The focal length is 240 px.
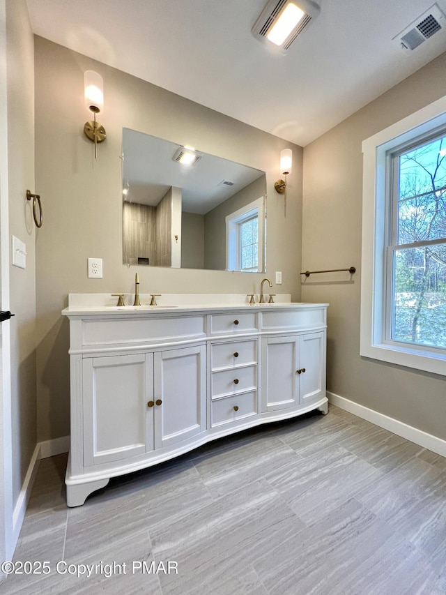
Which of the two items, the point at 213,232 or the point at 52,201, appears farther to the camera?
the point at 213,232

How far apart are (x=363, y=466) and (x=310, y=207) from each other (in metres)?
2.15

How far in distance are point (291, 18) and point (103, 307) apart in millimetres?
1964

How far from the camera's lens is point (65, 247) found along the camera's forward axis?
1.54 meters

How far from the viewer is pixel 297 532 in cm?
103

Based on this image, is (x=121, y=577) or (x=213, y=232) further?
(x=213, y=232)

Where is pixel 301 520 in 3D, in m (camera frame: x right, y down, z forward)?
(0.35, 1.00, 1.09)

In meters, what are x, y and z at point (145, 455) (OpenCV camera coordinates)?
(-0.40, 0.83, 1.27)

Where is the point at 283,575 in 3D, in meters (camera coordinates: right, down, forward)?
(0.22, 1.00, 0.87)

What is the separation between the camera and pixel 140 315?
49.5 inches

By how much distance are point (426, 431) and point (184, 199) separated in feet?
7.81

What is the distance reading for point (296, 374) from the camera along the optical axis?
1838mm

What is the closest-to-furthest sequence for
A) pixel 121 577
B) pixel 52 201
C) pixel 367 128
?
1. pixel 121 577
2. pixel 52 201
3. pixel 367 128

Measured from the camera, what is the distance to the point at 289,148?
2.45 metres

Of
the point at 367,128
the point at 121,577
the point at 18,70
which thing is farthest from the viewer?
the point at 367,128

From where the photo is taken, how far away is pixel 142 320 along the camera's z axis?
127 cm

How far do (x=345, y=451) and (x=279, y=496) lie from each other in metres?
0.62

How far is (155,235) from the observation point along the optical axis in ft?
5.90

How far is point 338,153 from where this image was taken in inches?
85.9

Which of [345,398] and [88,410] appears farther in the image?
[345,398]

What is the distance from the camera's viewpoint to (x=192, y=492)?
1.24m

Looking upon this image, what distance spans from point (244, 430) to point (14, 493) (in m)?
1.25

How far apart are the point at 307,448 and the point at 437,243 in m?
1.63
